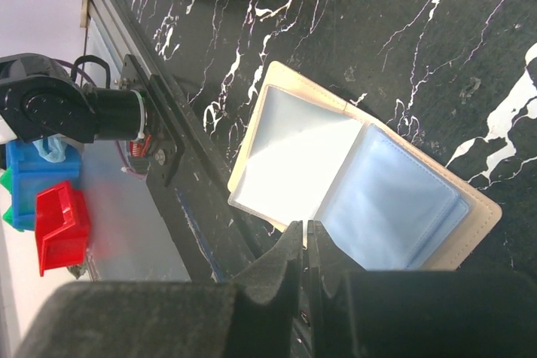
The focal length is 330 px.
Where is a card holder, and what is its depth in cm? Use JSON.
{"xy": [393, 209], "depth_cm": 18.0}
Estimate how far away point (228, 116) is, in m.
0.295
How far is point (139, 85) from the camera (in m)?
0.424
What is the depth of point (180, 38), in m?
0.345
